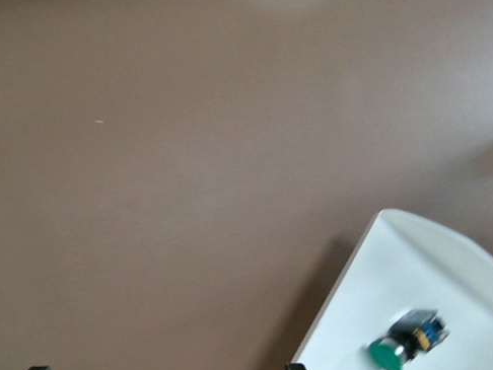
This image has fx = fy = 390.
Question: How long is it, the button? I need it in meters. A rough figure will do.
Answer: roughly 0.10 m

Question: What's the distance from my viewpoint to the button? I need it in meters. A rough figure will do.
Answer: roughly 0.46 m

